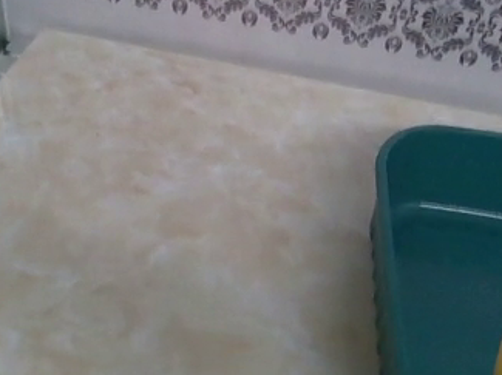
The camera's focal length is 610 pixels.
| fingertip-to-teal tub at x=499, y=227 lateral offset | 0.20 m to the right. |
